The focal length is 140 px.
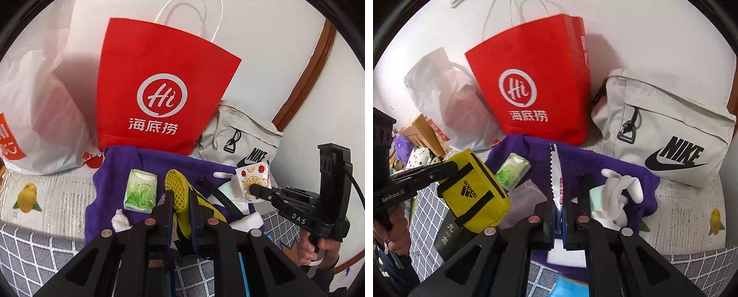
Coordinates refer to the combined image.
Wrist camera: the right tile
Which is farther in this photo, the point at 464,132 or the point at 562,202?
the point at 464,132

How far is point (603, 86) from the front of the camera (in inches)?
10.40

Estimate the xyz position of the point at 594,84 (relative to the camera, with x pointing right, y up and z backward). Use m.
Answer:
(0.089, 0.176, -0.306)

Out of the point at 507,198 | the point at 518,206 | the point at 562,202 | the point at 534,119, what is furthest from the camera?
the point at 534,119

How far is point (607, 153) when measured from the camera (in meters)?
0.271

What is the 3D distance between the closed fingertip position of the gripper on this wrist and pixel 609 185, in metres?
0.085

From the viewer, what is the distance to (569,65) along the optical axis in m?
0.178

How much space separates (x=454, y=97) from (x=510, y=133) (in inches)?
7.44

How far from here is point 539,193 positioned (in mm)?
250

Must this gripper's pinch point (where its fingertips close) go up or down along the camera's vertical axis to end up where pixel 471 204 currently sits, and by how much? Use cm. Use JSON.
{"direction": "down", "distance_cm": 2.4}

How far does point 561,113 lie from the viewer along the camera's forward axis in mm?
255

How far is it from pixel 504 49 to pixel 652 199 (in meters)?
0.348

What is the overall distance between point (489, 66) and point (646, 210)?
14.84 inches

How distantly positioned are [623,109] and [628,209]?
171mm

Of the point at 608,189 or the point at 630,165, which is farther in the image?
the point at 630,165

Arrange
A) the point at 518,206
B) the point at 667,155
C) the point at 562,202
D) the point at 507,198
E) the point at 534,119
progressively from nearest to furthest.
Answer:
the point at 562,202 < the point at 507,198 < the point at 667,155 < the point at 518,206 < the point at 534,119

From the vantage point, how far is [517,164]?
28.0 cm

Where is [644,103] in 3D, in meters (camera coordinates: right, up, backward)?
(0.139, 0.083, -0.185)

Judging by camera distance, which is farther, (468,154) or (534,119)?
(534,119)

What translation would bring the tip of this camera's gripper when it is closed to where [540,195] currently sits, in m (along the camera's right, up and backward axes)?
(-0.033, -0.036, -0.117)

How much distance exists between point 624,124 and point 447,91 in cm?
39.2

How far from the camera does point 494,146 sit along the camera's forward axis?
15.18 inches

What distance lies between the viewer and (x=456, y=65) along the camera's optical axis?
323 mm

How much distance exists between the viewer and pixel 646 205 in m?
0.177

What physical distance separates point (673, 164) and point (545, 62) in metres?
0.276

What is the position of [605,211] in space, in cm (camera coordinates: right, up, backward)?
(6.1, -7.2, -16.4)

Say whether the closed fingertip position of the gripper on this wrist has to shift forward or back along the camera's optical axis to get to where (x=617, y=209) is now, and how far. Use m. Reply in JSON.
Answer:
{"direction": "forward", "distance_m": 0.029}
